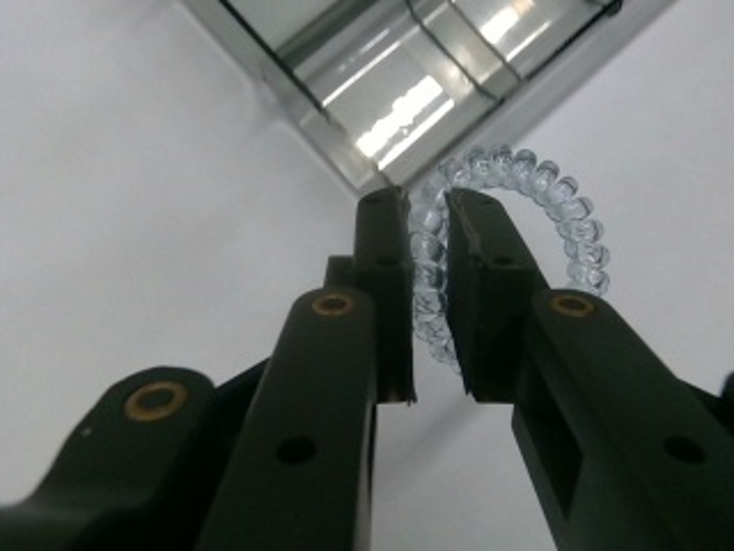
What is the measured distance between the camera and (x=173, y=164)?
0.588 ft

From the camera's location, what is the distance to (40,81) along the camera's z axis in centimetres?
17.9

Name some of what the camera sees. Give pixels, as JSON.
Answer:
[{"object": "clear coiled hair tie", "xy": [524, 164]}]

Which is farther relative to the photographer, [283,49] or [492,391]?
[283,49]

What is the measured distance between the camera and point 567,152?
0.186 m

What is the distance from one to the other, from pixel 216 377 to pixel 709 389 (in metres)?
0.183

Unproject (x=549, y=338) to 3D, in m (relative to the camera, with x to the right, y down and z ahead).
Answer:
(0.027, 0.009, 0.072)

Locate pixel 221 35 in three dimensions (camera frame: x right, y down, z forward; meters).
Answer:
(-0.052, -0.087, 0.183)

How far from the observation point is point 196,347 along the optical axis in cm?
17.4

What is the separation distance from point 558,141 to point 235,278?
131 millimetres

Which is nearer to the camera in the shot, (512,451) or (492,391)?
(492,391)

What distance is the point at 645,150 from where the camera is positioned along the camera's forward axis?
18.8 centimetres

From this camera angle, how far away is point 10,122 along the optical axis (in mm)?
178

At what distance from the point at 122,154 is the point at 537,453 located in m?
0.167

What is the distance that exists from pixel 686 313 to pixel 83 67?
0.786 feet

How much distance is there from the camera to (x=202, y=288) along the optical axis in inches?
6.93

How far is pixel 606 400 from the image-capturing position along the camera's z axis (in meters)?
0.059

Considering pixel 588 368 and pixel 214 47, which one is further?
pixel 214 47
